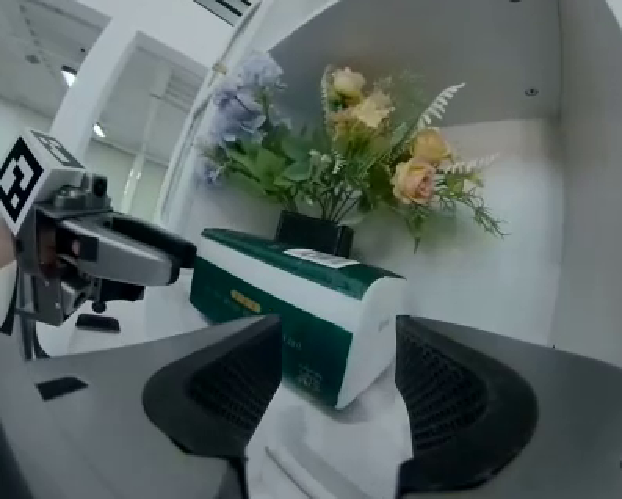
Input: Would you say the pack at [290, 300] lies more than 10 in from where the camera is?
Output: nope
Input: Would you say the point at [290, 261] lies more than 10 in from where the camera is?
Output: nope
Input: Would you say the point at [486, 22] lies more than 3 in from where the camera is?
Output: yep
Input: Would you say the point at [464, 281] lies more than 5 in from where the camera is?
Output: yep
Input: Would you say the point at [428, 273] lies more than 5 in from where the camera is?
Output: yep
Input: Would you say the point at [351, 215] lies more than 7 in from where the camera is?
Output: yep
